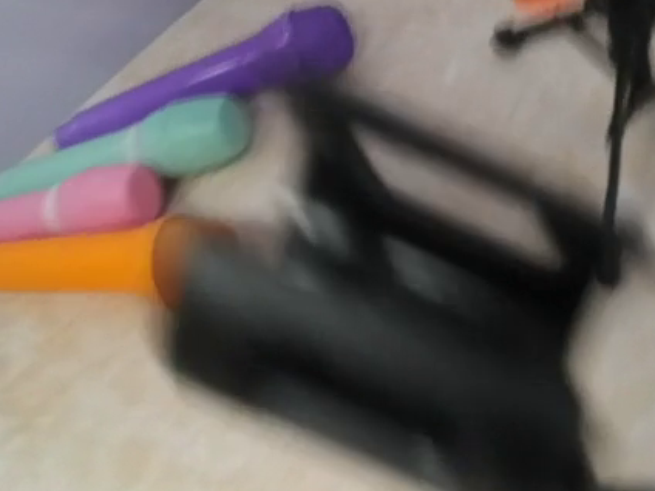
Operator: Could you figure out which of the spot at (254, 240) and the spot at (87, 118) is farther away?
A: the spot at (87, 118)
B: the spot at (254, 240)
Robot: A
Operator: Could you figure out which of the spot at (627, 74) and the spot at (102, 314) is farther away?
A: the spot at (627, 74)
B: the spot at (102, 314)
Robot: B
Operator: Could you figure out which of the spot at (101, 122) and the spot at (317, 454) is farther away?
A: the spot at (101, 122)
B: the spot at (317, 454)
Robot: A
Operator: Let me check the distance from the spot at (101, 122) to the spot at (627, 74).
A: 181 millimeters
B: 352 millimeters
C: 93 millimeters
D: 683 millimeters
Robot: B
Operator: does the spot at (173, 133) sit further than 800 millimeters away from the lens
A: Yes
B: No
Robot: B
